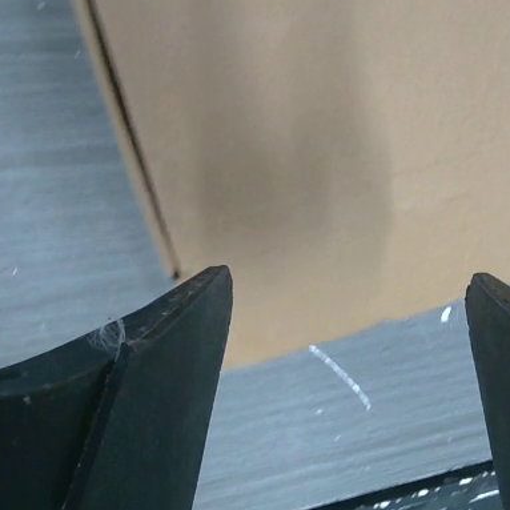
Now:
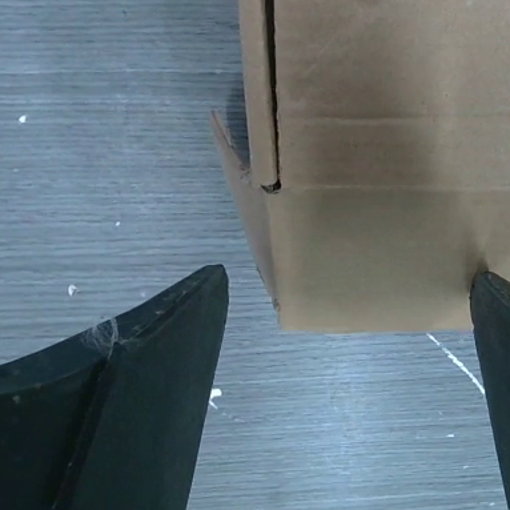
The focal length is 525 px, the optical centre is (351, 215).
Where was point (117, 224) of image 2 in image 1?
[15, 272]
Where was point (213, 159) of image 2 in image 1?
[88, 211]
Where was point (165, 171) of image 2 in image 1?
[50, 224]
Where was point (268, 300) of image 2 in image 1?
hidden
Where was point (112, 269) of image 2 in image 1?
[14, 310]
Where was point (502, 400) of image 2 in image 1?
on the gripper
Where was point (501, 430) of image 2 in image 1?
on the gripper
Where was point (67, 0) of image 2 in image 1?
out of view
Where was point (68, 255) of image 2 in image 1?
out of view
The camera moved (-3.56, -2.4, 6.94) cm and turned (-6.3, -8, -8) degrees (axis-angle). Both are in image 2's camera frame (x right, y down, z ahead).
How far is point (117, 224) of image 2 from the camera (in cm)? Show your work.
Same point in image 1: (15, 272)
Lens distortion: too large to triangulate
Estimated depth: about 18.8 cm
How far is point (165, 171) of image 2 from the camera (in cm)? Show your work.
Same point in image 1: (50, 224)
Lens distortion: small
Without the rotation = (50, 224) rotated by (6.3, 8, 8) degrees = (144, 133)
Parallax in y = 133 - 171 = -38 px
Pixels from centre = 133 - 215 = -82 px
Depth = (focal length * move down - pixels from centre * move ahead) / parallax = (525 * (-2.4) - (-82) * 6.94) / (-38) = (-1260 - (-569.08)) / (-38) = -690.92 / (-38) = 18.2 cm
